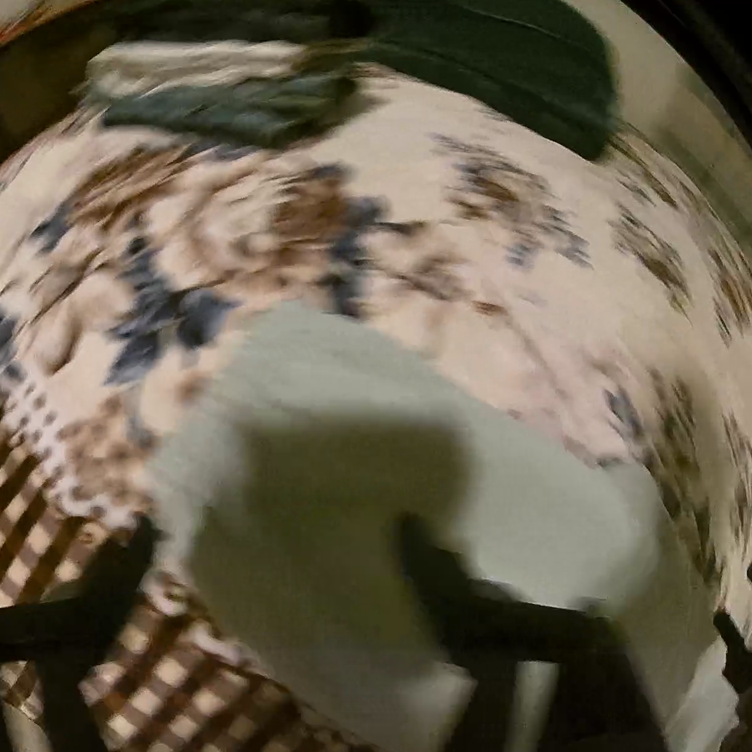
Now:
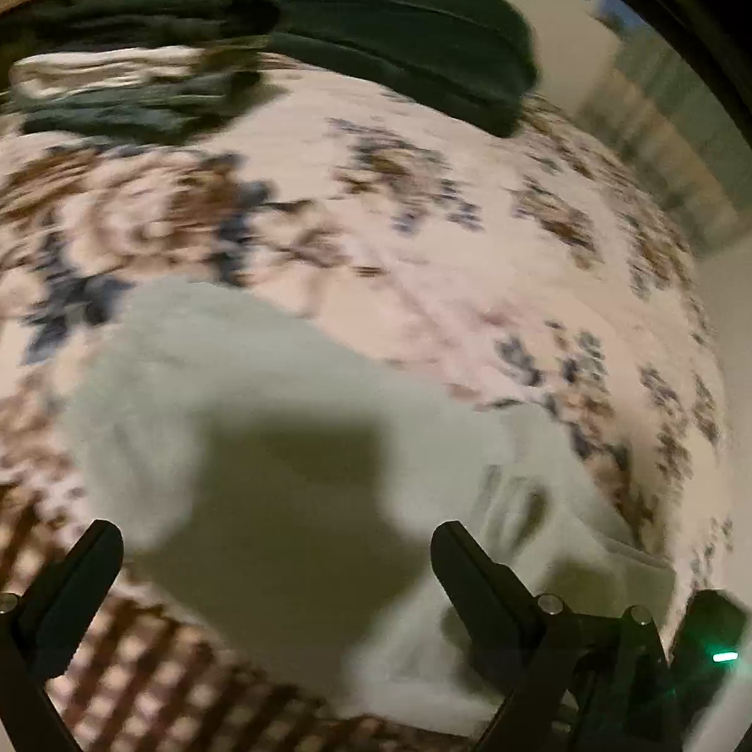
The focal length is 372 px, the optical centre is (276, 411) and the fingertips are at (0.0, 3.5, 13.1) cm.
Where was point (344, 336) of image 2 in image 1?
[468, 382]
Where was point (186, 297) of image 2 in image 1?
[308, 334]
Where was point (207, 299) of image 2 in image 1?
[332, 338]
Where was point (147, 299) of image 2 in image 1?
[266, 335]
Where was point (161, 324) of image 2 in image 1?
[286, 368]
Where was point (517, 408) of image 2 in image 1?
[622, 467]
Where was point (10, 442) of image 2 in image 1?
[86, 471]
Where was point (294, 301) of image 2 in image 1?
[416, 338]
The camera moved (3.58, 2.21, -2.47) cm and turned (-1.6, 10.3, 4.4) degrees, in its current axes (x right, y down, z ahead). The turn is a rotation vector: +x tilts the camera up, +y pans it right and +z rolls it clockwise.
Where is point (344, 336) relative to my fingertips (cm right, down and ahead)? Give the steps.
Same point in image 1: (468, 382)
Lens distortion: too large to triangulate
Depth ≈ 28.6 cm
Right of the camera ≈ 5.4 cm
Down from the camera ≈ -5.9 cm
From the fingertips = (right, down, depth) - fingertips = (5.4, -5.9, 28.6) - (0.0, 3.5, 13.1) = (5.4, -9.4, 15.5) cm
Between the fingers? no
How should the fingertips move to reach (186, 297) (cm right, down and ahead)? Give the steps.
Same point in image 1: (308, 334)
Lens distortion: too large to triangulate
Depth ≈ 27.2 cm
Right of the camera ≈ -6.9 cm
Down from the camera ≈ -8.8 cm
From the fingertips = (right, down, depth) - fingertips = (-6.9, -8.8, 27.2) - (0.0, 3.5, 13.1) = (-6.9, -12.3, 14.1) cm
Between the fingers? no
